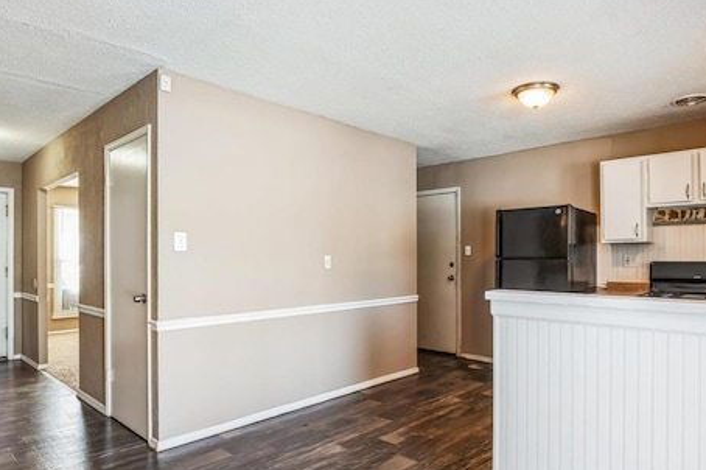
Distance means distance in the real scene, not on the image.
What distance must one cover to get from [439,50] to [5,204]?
5.73 meters

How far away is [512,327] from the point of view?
2.07 metres

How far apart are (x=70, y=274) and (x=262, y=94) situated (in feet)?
19.6

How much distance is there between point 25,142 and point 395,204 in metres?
3.82

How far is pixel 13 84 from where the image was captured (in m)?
3.43

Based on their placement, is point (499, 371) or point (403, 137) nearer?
point (499, 371)

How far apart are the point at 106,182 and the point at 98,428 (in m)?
1.83

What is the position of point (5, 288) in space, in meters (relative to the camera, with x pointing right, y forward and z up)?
(-4.15, 5.89, -0.67)

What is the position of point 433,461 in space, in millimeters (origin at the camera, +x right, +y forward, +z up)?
(489, 2665, -1374)

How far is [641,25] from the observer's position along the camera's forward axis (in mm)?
2309

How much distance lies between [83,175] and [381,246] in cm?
272

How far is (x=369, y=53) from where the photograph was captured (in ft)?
9.01

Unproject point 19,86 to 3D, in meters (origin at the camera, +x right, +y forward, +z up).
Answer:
(-2.28, 3.46, 1.01)

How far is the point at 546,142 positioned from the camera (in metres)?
4.67

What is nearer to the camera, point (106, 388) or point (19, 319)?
point (106, 388)

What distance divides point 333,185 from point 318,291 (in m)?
0.93

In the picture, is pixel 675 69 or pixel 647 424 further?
pixel 675 69

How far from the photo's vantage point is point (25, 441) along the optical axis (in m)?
3.22

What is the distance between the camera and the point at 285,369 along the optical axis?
3636 millimetres

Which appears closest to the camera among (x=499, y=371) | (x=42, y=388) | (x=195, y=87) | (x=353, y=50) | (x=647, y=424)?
(x=647, y=424)

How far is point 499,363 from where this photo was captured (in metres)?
2.10

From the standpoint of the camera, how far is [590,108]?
11.7 feet

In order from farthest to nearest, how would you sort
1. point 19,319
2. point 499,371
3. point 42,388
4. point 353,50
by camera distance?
point 19,319 > point 42,388 > point 353,50 > point 499,371
